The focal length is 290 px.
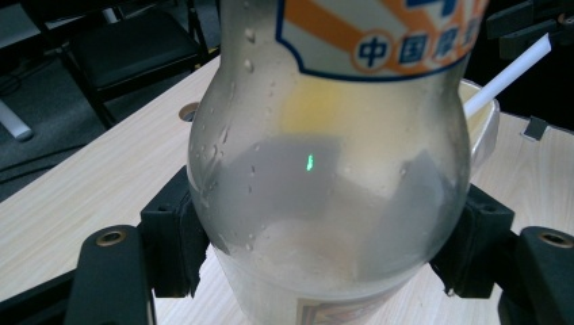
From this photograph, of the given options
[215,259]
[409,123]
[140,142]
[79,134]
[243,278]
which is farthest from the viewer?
[79,134]

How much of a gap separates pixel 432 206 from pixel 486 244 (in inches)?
0.98

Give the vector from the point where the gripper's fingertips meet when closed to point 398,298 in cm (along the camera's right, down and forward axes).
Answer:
(9.8, 12.4, 16.9)

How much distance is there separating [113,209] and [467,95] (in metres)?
0.407

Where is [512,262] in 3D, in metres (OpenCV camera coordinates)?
(0.052, 0.023, 0.068)

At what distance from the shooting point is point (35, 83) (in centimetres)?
162.6

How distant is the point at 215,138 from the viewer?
0.061 m

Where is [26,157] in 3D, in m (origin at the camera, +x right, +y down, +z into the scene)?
(-1.129, -0.022, 1.262)

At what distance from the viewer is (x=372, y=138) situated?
0.173ft

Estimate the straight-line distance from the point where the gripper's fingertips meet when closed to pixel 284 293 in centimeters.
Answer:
5.2

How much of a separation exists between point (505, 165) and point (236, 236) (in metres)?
0.440

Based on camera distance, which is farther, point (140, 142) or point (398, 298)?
point (140, 142)

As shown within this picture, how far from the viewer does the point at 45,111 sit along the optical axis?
146.5 centimetres

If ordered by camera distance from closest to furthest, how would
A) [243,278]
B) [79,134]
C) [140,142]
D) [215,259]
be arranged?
[243,278], [215,259], [140,142], [79,134]

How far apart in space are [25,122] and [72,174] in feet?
4.666

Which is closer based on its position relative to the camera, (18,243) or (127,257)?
(127,257)

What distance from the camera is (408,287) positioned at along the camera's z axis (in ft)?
0.947

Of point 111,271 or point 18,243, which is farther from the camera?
point 18,243

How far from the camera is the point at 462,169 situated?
0.208 feet

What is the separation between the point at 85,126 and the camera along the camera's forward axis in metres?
1.385

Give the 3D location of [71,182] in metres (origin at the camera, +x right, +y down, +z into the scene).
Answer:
(-0.289, 0.026, 0.389)

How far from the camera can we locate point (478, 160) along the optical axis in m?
0.224

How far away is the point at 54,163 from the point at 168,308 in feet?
4.287

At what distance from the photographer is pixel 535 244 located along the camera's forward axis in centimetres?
6.3

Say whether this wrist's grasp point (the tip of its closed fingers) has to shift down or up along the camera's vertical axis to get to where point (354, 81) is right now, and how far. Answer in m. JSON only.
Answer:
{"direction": "up", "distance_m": 0.021}

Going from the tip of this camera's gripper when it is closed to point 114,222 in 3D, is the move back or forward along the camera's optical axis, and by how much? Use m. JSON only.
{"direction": "forward", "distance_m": 0.233}
